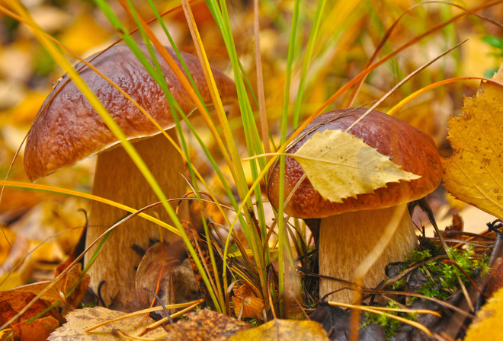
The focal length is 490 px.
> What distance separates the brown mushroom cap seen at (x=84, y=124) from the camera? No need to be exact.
Roughly 18 cm
